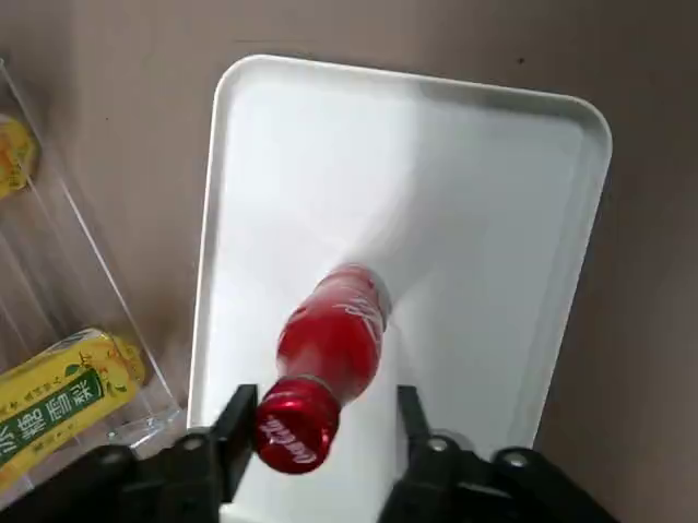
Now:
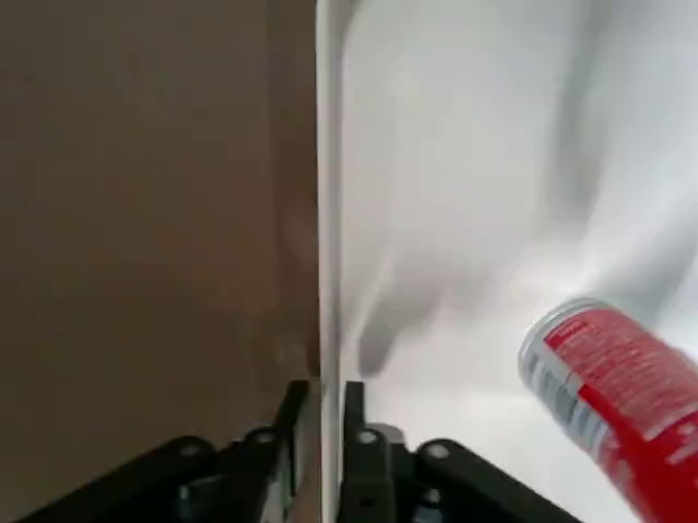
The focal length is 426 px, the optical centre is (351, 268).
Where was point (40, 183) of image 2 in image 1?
[622, 294]
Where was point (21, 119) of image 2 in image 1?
[627, 268]
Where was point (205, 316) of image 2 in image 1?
[670, 368]
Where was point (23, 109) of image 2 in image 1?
[630, 265]
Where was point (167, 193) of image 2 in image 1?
[675, 306]
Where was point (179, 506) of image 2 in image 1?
on the gripper
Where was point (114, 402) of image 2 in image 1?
[603, 405]
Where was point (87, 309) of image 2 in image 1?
[614, 353]
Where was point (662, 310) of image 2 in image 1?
out of view
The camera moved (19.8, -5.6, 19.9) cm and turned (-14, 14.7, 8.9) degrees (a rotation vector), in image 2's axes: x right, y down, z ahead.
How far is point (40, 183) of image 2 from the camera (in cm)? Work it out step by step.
Same point in image 1: (622, 294)
Lens distortion: small
With the camera's turn undone = (622, 294) rotated by (14, -14.7, -8.9) degrees = (485, 161)
Disparity in x = 485 - 40 = 445 px
Pixels from centre = 485 - 351 = 134 px
Depth = (focal length × move right - pixels from centre × move ahead) / disparity = (426 × 19.8 - 134 × 19.9) / 445 = (8434.8 - 2666.6) / 445 = 5768.2 / 445 = 13.0 cm
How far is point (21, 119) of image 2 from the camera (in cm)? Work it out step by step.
Same point in image 1: (627, 268)
Lens distortion: small
With the camera's turn undone = (627, 268) rotated by (14, -14.7, -8.9) degrees = (488, 136)
Disparity in x = 488 - 21 = 467 px
Pixels from centre = 488 - 351 = 137 px
Depth = (focal length × move right - pixels from centre × move ahead) / disparity = (426 × 19.8 - 137 × 19.9) / 467 = (8434.8 - 2726.3) / 467 = 5708.5 / 467 = 12.2 cm
